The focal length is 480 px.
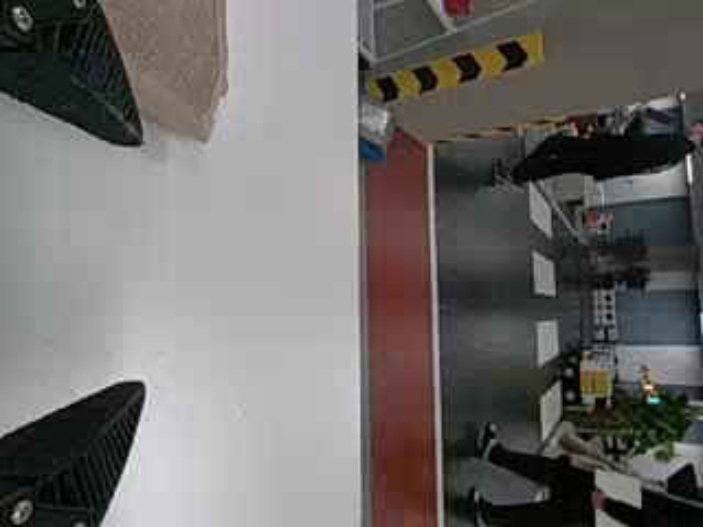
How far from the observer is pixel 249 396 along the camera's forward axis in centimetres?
32.9

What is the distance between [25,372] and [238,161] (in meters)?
0.190

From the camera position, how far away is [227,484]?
30.4 cm

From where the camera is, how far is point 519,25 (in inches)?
76.48

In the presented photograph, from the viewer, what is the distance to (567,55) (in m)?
1.957

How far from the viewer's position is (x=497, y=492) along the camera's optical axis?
13.537 ft

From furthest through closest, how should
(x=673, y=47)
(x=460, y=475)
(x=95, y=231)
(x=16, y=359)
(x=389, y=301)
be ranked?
(x=460, y=475), (x=389, y=301), (x=673, y=47), (x=95, y=231), (x=16, y=359)

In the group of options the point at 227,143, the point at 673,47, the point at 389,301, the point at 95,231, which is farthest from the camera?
the point at 389,301

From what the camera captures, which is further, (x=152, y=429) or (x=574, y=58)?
(x=574, y=58)

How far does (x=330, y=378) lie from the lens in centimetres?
41.6

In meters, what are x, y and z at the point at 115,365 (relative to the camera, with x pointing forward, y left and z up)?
(0.244, 0.124, -0.054)

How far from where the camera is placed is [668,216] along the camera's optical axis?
1254.2cm

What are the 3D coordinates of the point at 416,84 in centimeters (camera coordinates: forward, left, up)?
(219.5, -29.3, 82.2)

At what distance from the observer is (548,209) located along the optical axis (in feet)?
25.856

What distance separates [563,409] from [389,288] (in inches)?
262.85

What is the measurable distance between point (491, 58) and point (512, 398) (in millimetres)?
3711

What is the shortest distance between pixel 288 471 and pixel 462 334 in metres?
3.348

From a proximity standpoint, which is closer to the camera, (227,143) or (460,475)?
(227,143)

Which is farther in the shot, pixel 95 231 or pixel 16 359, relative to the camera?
pixel 95 231

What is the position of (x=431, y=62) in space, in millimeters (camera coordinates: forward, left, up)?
(2128, -353, 895)

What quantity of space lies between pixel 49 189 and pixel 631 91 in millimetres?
2621

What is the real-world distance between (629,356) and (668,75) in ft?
42.395

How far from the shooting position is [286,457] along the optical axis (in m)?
0.358
